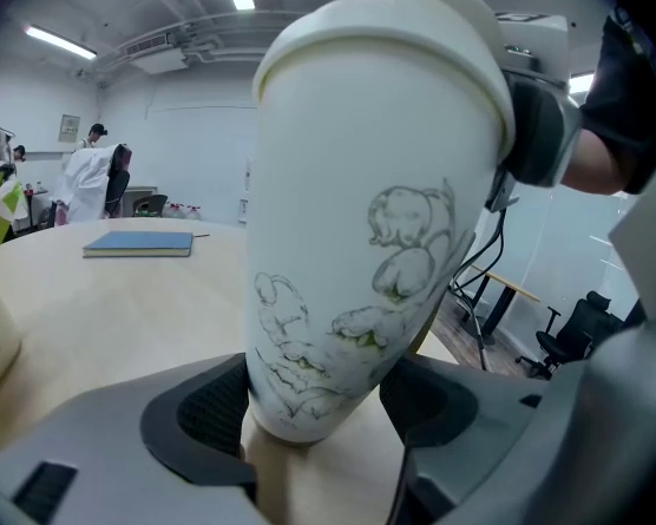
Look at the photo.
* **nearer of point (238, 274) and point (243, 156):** point (238, 274)
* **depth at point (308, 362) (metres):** 0.048
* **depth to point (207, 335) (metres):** 0.145
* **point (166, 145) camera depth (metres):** 2.029
